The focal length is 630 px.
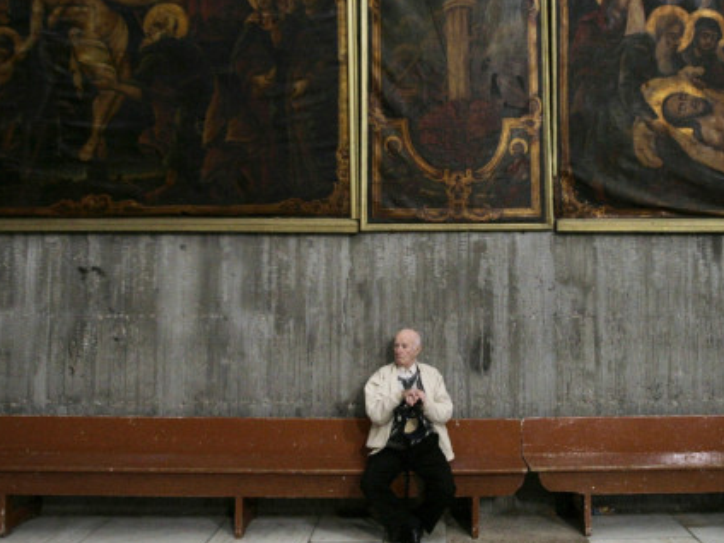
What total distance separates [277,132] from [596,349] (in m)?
3.16

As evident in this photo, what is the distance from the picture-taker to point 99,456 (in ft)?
16.7

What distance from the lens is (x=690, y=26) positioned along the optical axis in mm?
4885

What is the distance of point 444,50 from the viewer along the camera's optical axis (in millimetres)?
5125

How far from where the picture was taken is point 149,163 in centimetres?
544

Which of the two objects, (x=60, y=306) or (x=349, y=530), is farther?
(x=60, y=306)

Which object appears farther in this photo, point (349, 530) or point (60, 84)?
point (60, 84)

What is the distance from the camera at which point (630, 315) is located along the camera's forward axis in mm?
4968

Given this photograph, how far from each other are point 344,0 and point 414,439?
352 centimetres

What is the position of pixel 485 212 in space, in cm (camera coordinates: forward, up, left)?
(506, 48, -102)

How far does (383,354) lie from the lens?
203 inches

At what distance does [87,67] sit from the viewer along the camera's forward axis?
5.52 m

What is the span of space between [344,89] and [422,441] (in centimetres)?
285

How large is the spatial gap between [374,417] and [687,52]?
384 cm

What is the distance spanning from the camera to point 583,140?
4.98 metres

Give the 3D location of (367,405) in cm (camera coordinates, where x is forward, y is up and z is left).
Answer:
(453, -95, -6)

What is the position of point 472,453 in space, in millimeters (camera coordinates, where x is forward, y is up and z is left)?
(4771, -1388, -853)

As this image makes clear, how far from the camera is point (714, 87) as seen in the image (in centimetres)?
486

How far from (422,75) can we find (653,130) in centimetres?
194

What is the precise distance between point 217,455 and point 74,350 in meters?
1.50
